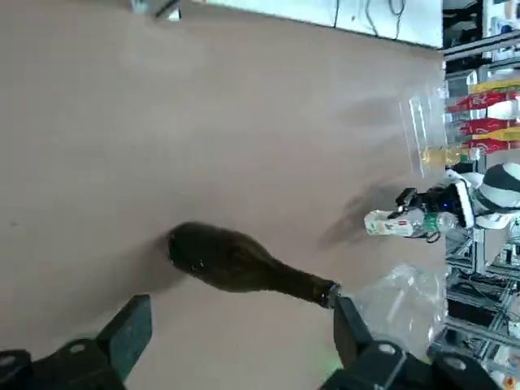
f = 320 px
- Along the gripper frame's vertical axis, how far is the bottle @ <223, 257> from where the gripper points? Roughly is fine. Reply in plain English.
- In the gripper frame, the vertical correction needed to align with the bottle @ <223, 257> is 6 centimeters down.
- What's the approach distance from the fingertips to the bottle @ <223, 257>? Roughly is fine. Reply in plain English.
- Along the gripper's pointing direction, the bottle @ <223, 257> lies ahead of the fingertips by 26 centimeters.
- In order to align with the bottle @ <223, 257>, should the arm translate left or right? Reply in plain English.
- Horizontally, the bottle @ <223, 257> is offset from the gripper to the left.
